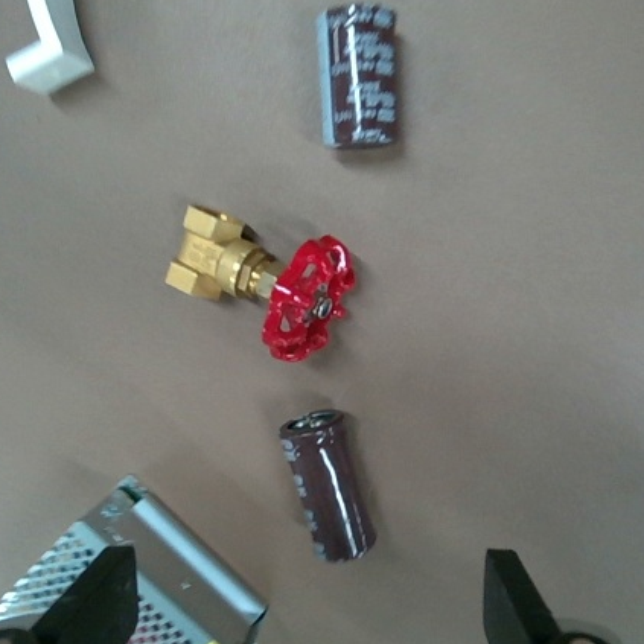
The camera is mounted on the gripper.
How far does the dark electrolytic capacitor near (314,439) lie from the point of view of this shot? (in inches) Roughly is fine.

10 in

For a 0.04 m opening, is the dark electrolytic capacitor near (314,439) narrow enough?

yes

